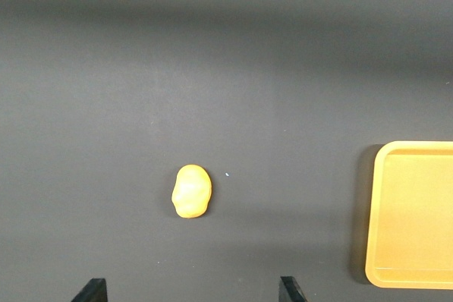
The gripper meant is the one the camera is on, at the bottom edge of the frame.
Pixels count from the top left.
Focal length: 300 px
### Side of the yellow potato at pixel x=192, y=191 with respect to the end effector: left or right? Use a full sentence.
The yellow potato at pixel x=192, y=191 is positioned to the gripper's left.

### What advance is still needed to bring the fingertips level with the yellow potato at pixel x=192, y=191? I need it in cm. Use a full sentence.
Ignoring sideways offset, the yellow potato at pixel x=192, y=191 is ahead of the fingertips along the gripper's pointing direction by 34 cm.

